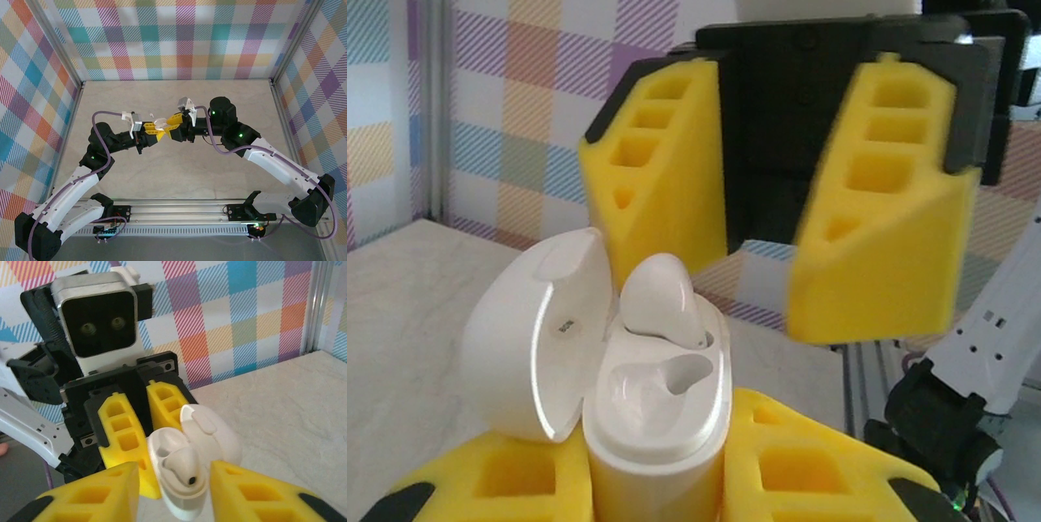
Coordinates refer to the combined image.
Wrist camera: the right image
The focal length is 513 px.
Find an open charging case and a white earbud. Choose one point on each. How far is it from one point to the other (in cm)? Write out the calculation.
Open charging case: pixel (652, 432), depth ≈ 6.6 cm
White earbud: pixel (662, 299), depth ≈ 8.5 cm
Offset in the image plane ≈ 1.5 cm
Depth offset = 8.5 - 6.6 = 1.9 cm
Distance = √(offset in the image plane² + depth offset²) = √(1.5² + 1.9²) = 2.4 cm
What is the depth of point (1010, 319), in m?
0.402
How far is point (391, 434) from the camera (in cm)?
46.9
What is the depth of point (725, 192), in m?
0.146
